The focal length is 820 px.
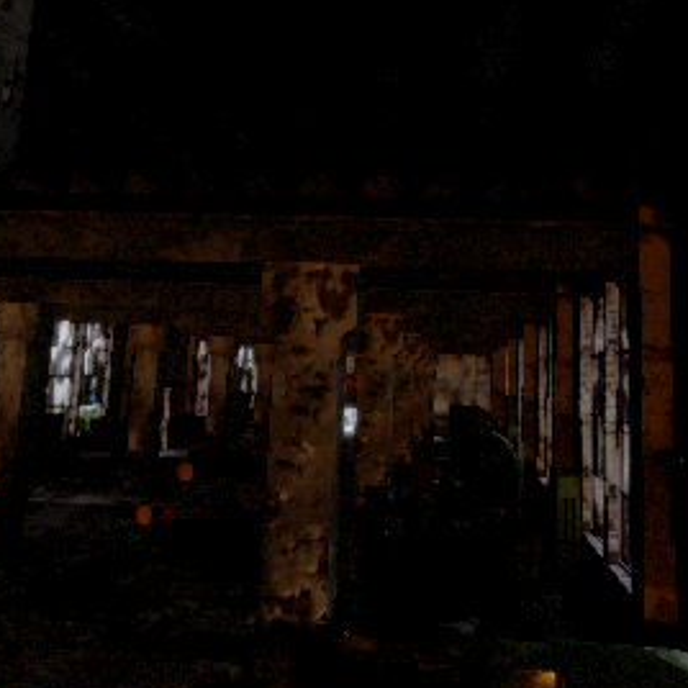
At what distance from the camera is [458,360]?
4221cm

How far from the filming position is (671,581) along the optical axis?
21.6 ft

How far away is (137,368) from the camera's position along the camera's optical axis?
19.8m

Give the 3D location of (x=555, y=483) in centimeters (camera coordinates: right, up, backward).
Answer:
(300, -186, -1177)

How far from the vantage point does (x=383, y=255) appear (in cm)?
708

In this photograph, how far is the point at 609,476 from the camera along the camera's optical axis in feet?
31.4

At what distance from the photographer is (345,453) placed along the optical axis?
31633mm

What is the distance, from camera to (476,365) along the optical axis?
42077 millimetres

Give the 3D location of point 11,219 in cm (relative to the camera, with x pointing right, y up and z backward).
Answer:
(-298, 118, -745)

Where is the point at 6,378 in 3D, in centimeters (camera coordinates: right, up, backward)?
(-544, -44, -1381)

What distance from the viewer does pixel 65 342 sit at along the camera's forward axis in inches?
1721

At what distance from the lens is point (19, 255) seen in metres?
7.58
